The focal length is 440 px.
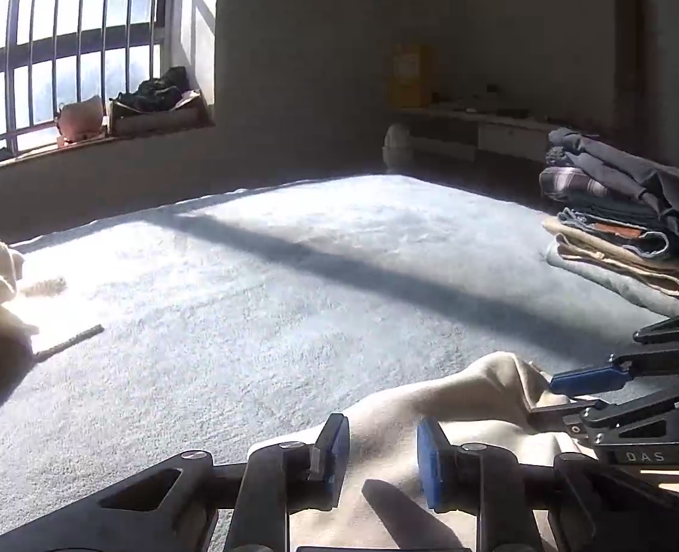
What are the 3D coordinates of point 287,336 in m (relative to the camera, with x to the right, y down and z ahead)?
(-0.046, 0.053, 0.390)

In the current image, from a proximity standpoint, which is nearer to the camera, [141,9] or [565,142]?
[565,142]

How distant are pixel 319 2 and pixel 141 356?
164.5cm

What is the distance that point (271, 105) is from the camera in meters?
1.600

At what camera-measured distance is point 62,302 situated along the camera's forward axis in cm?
44.3

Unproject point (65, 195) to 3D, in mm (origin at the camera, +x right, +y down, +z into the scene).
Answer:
(-936, -294, 1300)

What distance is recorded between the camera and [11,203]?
3.916ft

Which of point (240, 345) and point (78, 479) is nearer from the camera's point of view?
point (78, 479)

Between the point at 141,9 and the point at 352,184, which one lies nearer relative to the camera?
the point at 352,184

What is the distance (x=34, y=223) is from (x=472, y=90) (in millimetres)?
1847

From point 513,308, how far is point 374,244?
9.17 inches

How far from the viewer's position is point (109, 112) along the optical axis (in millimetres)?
1457

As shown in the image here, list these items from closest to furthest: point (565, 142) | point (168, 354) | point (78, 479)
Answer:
point (78, 479), point (168, 354), point (565, 142)

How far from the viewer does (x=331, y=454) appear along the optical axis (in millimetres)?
108

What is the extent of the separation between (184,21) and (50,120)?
30.87 inches

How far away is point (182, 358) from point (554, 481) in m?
0.335

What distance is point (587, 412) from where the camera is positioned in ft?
0.699

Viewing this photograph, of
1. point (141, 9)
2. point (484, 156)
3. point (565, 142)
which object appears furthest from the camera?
point (141, 9)

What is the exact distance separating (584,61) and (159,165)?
1.665 meters

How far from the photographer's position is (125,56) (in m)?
1.853

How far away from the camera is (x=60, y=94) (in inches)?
68.08

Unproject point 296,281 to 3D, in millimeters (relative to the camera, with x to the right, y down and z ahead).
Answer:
(-48, 6, 504)

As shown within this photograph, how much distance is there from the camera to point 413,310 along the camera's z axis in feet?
1.420
